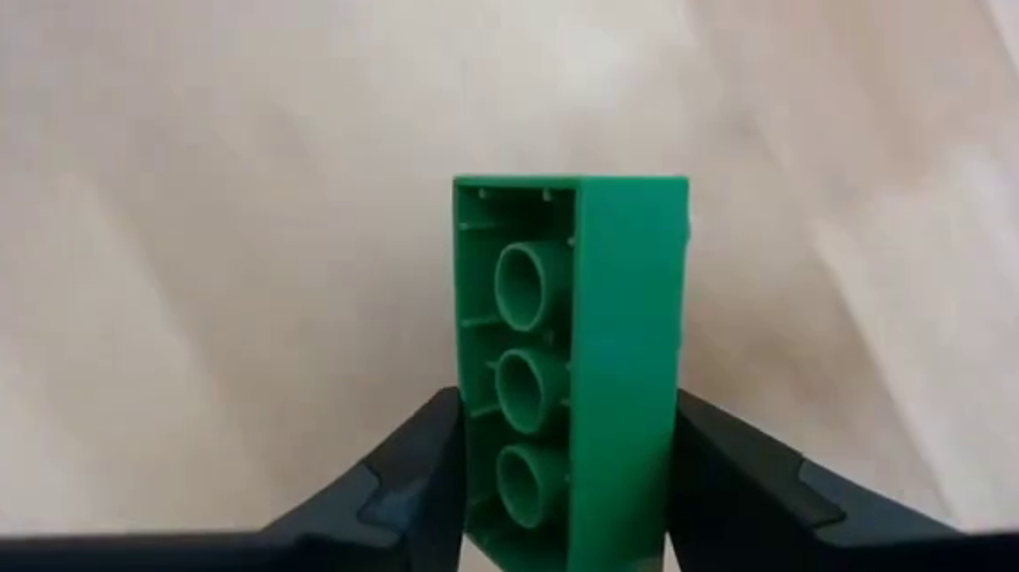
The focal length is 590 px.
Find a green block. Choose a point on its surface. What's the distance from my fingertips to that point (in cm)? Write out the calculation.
Where the fingertips would meet: pixel (555, 423), depth ≈ 10.9 cm
Green block: pixel (577, 385), depth ≈ 7.7 cm
Ahead = object depth − fingertip depth = 7.7 − 10.9 = -3.2 cm
Right of the fingertips ≈ 0.0 cm
Down from the fingertips ≈ -1.0 cm
Straight-line distance = √(ahead² + right² + down²) = √((-3.2)² + 0.0² + (-1.0)²) = 3.4 cm
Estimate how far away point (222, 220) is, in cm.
14.2
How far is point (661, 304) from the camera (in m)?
0.080
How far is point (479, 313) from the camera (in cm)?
9.4
